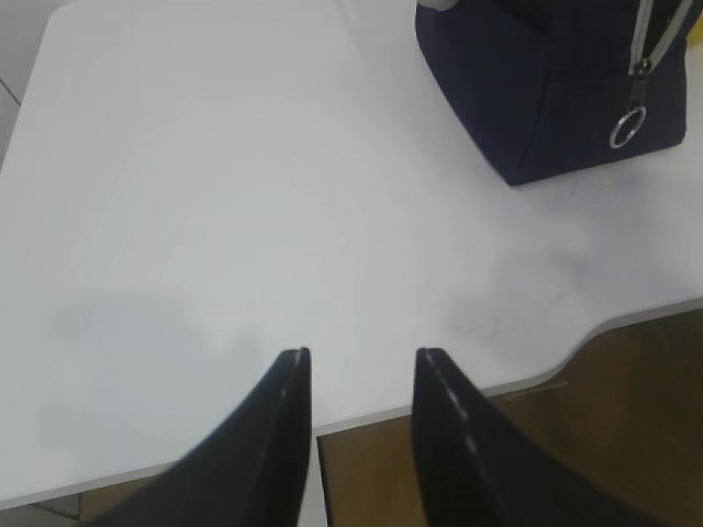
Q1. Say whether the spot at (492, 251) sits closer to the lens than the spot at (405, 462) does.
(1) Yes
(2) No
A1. (1)

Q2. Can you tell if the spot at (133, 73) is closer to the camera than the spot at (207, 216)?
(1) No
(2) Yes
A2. (1)

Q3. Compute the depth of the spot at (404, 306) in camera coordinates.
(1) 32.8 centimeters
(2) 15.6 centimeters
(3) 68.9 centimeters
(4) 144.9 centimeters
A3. (1)

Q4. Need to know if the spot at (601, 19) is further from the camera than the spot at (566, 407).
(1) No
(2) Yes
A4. (1)

